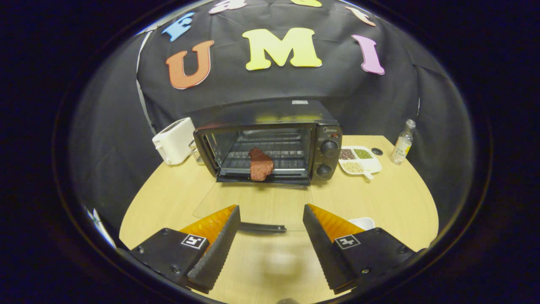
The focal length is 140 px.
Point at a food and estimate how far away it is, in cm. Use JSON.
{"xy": [261, 166], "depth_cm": 33.2}
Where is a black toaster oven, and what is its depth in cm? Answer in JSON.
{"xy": [225, 136], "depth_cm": 40.1}
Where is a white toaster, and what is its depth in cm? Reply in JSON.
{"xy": [171, 140], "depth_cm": 42.9}
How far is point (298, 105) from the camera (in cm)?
38.7
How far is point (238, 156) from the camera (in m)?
0.414
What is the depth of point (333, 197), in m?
0.307
